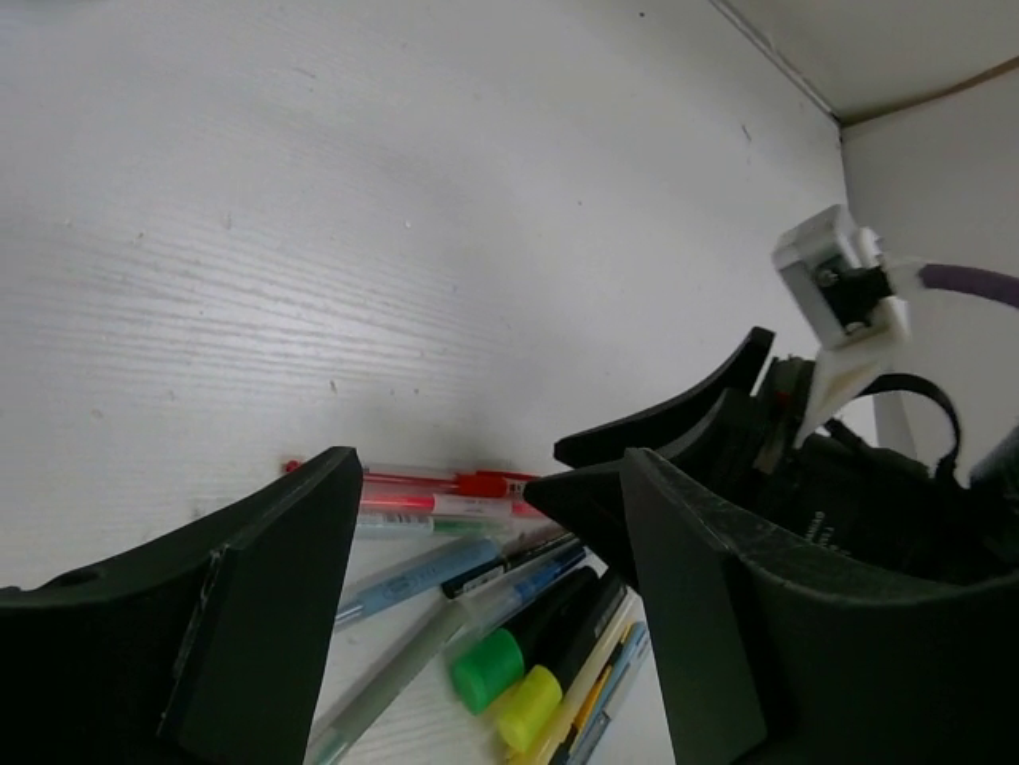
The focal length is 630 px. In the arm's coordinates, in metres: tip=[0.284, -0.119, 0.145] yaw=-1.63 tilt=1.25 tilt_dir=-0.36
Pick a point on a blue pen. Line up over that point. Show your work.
Blue pen: at (457, 558)
Where the gripper would land: (272, 496)
Offset right in the image ~ 0.091 m
Offset up in the image ~ -0.026 m
Image right, in the arm's axes = (cos(yaw), sin(yaw)) = (cos(-1.63), sin(-1.63)) = (-0.059, -0.998)
Image up, in the arm's axes = (-sin(yaw), cos(yaw)) = (0.998, -0.059)
Move = offset right * image right + offset up * image up = 0.091 * (-0.059, -0.998) + (-0.026) * (0.998, -0.059) = (-0.031, -0.089) m
Target = tip + move = (0.284, -0.119) + (-0.031, -0.089) = (0.253, -0.208) m
Length of the move = sqrt((-0.031)**2 + (-0.089)**2) = 0.094 m
Already lined up (within 0.02 m)? 0.094 >= 0.02, so no
